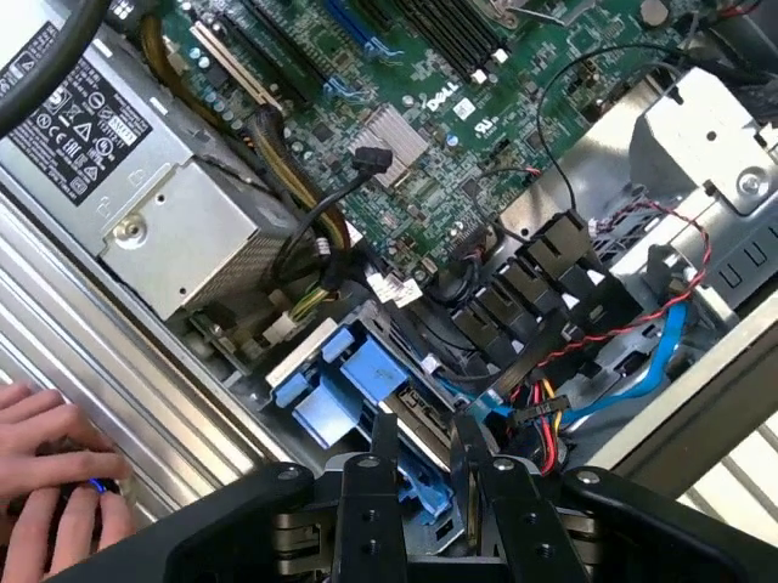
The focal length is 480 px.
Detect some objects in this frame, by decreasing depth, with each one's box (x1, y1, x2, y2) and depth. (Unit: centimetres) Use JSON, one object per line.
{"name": "green motherboard", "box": [162, 0, 681, 281], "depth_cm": 35.6}
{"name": "black cable connector", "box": [353, 147, 394, 176], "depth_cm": 30.1}
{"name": "black cable connector", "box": [318, 249, 350, 293], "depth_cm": 30.1}
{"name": "blue cable", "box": [563, 302, 688, 424], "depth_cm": 23.3}
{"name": "silver power supply", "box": [0, 1, 295, 319], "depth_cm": 21.4}
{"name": "black cable connector", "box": [512, 396, 570, 425], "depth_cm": 19.5}

